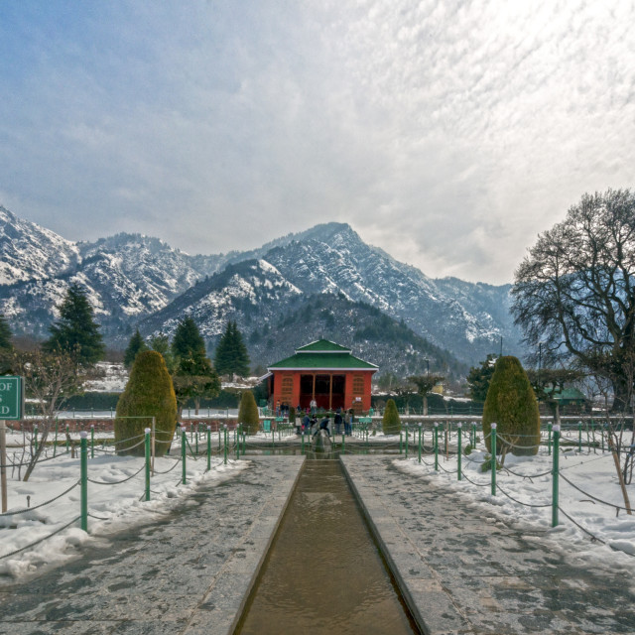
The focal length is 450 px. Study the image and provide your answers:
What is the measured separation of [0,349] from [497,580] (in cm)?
4142

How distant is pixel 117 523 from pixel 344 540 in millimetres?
3463

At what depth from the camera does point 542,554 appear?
18.0ft

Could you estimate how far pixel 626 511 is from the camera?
7.34 metres

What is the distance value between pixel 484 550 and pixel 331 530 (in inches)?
96.1

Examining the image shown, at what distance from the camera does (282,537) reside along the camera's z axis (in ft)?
22.2

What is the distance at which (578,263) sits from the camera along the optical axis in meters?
28.5

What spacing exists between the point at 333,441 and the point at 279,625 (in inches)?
699

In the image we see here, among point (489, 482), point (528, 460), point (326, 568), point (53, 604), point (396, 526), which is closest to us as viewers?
point (53, 604)

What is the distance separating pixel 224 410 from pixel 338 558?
1611 inches

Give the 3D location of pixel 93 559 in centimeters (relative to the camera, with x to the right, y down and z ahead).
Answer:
(-265, 286, 535)

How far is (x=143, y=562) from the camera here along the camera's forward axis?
17.2ft

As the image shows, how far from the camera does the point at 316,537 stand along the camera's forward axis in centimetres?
678

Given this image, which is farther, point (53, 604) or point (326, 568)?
point (326, 568)

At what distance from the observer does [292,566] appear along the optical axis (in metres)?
5.54

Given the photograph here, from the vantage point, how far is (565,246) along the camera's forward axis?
2898 cm

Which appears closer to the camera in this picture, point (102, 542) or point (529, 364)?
point (102, 542)

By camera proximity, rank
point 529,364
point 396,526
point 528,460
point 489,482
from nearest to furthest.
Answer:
point 396,526 → point 489,482 → point 528,460 → point 529,364

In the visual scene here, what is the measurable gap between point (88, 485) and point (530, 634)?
347 inches

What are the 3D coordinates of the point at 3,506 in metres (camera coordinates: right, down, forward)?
(-5.03, 3.03, 7.23)

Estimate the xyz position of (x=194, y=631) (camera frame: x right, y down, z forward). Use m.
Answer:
(-0.98, 2.51, 3.60)

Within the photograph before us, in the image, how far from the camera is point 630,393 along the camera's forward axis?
1012 cm

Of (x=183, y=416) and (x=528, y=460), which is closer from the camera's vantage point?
(x=528, y=460)
